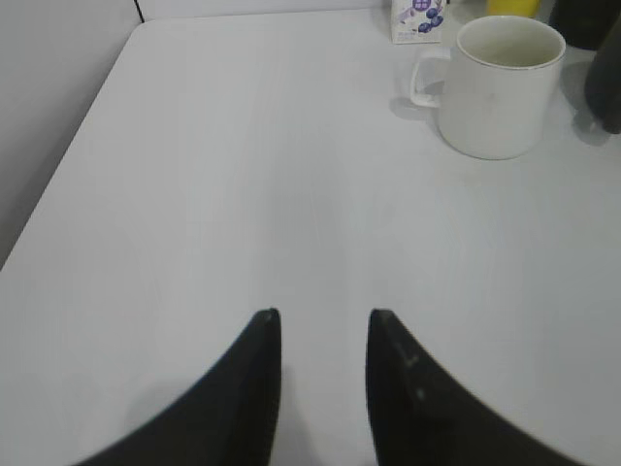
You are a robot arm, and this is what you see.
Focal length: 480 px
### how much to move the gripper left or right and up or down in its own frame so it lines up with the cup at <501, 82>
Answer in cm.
right 13.8 cm; up 3.8 cm

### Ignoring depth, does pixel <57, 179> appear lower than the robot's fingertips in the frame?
no

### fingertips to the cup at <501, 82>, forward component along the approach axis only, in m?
0.271 m

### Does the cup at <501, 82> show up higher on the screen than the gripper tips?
yes

